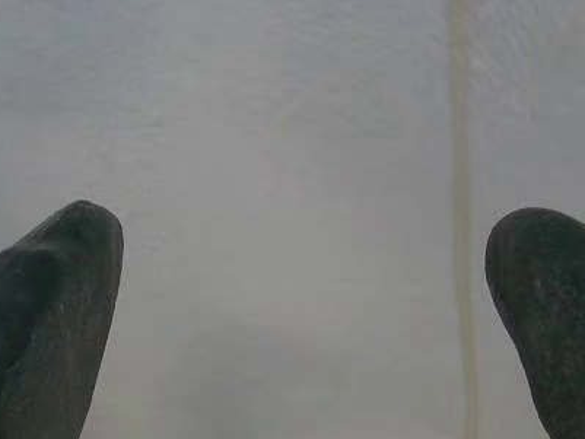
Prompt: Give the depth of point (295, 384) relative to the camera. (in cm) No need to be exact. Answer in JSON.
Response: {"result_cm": 43}

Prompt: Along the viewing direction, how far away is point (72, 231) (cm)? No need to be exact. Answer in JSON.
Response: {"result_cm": 8}

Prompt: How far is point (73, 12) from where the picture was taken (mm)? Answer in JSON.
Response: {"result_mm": 331}

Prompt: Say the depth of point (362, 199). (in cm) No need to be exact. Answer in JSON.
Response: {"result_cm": 33}

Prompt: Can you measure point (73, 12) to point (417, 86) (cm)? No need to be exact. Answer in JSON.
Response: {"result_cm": 20}

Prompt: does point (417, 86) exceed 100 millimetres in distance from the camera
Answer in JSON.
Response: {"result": true}

